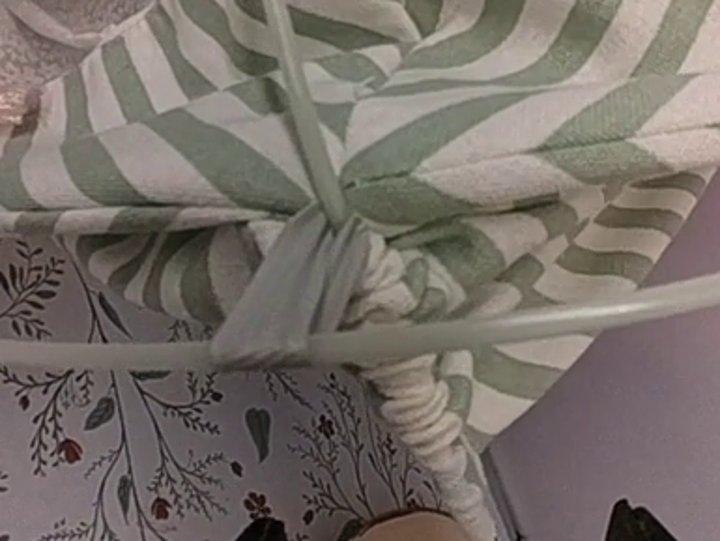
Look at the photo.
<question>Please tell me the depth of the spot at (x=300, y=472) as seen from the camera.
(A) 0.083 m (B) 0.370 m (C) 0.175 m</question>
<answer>(B) 0.370 m</answer>
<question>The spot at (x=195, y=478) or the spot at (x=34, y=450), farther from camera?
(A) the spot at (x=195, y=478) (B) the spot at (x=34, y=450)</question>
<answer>(A) the spot at (x=195, y=478)</answer>
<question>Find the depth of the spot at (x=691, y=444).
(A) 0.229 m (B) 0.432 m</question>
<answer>(B) 0.432 m</answer>
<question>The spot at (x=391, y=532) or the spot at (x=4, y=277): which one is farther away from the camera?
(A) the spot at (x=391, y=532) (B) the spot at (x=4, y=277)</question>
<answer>(A) the spot at (x=391, y=532)</answer>
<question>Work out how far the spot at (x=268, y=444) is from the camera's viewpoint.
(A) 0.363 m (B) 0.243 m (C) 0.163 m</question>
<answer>(A) 0.363 m</answer>
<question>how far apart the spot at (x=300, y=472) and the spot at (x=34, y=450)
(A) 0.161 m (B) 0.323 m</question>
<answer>(A) 0.161 m</answer>
